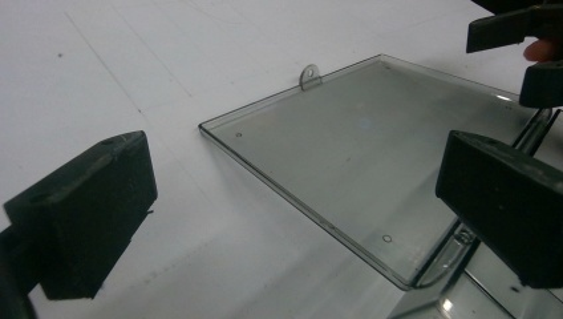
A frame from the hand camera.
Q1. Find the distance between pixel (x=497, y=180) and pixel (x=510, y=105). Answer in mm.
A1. Best guess: 270 mm.

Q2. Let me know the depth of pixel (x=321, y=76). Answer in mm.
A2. Its depth is about 217 mm.

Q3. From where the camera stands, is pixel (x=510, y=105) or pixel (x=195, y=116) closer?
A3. The nearer one is pixel (x=195, y=116).

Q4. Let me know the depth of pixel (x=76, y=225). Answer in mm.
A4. Its depth is about 56 mm.

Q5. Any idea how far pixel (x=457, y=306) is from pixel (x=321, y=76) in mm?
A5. It's about 164 mm.

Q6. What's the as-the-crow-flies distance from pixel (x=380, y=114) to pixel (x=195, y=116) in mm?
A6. Looks like 127 mm.

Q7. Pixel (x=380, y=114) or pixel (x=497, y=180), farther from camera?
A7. pixel (x=380, y=114)

